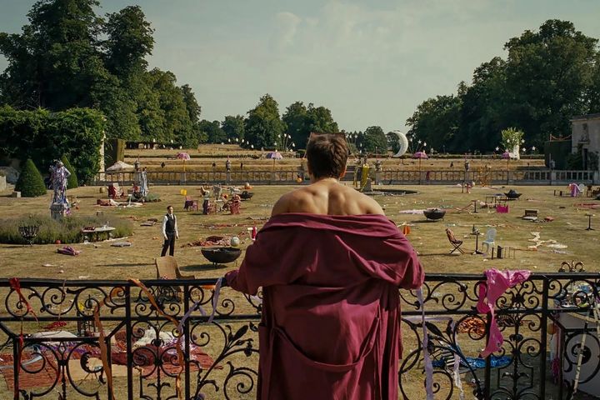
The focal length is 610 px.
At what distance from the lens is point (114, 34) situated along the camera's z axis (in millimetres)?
62375

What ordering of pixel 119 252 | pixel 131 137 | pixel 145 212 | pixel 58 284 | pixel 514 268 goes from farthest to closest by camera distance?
pixel 131 137 → pixel 145 212 → pixel 119 252 → pixel 514 268 → pixel 58 284

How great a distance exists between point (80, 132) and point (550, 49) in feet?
177

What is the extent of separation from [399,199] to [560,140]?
34.1 meters

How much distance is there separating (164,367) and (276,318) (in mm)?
6241

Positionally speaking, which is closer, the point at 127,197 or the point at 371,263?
the point at 371,263

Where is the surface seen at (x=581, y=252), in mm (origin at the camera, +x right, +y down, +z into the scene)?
(8898, 1648, 19344)

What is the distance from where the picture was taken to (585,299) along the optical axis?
5.50 meters

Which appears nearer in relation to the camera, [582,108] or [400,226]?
[400,226]

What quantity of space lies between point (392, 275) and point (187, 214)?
89.3 ft

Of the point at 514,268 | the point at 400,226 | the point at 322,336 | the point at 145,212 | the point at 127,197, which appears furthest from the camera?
the point at 127,197

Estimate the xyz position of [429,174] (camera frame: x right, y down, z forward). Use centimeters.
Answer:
(1217, -239, 5741)

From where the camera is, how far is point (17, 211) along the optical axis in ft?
99.4

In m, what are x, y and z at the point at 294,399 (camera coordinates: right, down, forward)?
(-0.03, 1.16, 3.55)

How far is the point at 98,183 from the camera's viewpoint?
1969 inches

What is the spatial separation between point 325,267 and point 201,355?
22.9 ft

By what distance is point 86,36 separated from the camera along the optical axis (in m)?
61.9

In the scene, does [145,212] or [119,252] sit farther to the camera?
[145,212]

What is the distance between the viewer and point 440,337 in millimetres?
5172

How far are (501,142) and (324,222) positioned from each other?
80449 mm

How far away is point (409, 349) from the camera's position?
1019 cm

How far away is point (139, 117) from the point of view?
78438 mm

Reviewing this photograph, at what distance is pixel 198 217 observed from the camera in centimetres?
2866
